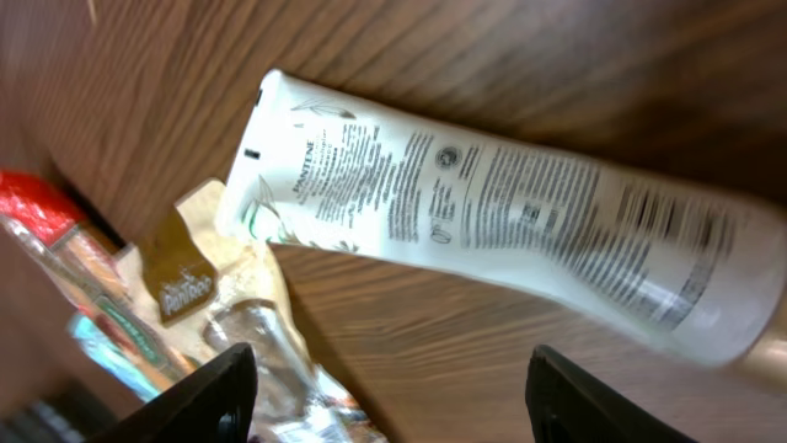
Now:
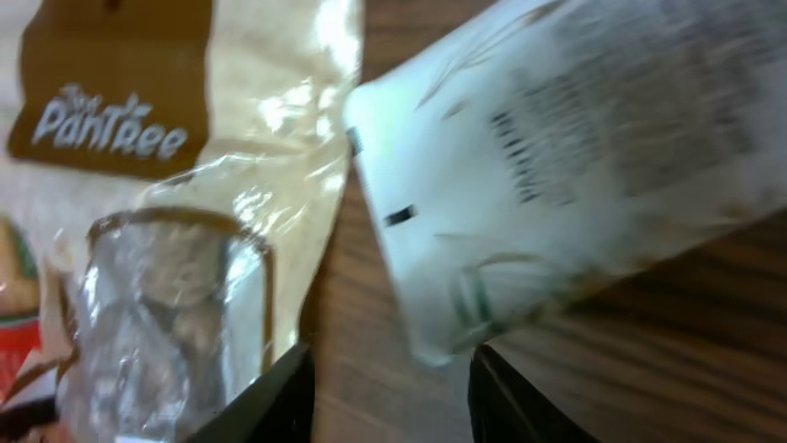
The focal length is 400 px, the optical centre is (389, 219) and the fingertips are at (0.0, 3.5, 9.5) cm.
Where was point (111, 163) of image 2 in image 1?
[194, 305]
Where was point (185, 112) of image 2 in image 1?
[202, 268]
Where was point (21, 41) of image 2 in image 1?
[140, 277]
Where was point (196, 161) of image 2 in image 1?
[217, 285]
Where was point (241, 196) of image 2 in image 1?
[242, 288]
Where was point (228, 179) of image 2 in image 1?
[233, 285]
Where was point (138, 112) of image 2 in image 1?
[190, 280]
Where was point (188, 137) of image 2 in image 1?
[210, 277]
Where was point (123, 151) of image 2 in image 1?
[195, 298]
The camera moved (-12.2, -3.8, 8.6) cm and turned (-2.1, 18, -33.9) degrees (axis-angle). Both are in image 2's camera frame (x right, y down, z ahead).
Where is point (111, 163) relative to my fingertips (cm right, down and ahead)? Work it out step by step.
In image 1: (194, 305)
Lens distortion: small
Without the rotation = (194, 305) rotated by (2.1, -18, 33.9) degrees = (-5, 113)
Parallax in x = -5 - 111 = -116 px
Pixels from centre = -5 - 389 = -394 px
Depth = (focal length * move right - pixels from centre * move ahead) / parallax = (400 * (-12.2) - (-394) * 8.6) / (-116) = (-4880 - (-3388.4)) / (-116) = -1491.6 / (-116) = 12.9 cm
Right of the camera = (x - centre x) * depth / focal length = (111 - 389) * 12.9 / 400 = -9.0 cm
Down from the camera = (y - centre y) * depth / focal length = (163 - 219) * 12.9 / 400 = -1.8 cm
From the fingertips = (right, down, depth) - fingertips = (-9.0, -1.8, 12.9) - (0.0, 3.5, 9.5) = (-9.0, -5.3, 3.4) cm
Is that point where the fingertips would close? no
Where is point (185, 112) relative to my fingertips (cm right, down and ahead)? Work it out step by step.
In image 1: (202, 268)
Lens distortion: small
Without the rotation = (202, 268) rotated by (2.1, -18, 33.9) degrees = (33, 82)
Parallax in x = 33 - 185 = -152 px
Pixels from centre = 33 - 389 = -356 px
Depth = (focal length * move right - pixels from centre * move ahead) / parallax = (400 * (-12.2) - (-356) * 8.6) / (-152) = (-4880 - (-3061.6)) / (-152) = -1818.4 / (-152) = 12.0 cm
Right of the camera = (x - centre x) * depth / focal length = (185 - 389) * 12.0 / 400 = -6.1 cm
Down from the camera = (y - centre y) * depth / focal length = (112 - 219) * 12.0 / 400 = -3.2 cm
From the fingertips = (right, down, depth) - fingertips = (-6.1, -3.2, 12.0) - (0.0, 3.5, 9.5) = (-6.1, -6.7, 2.5) cm
Is that point where the fingertips would close? no
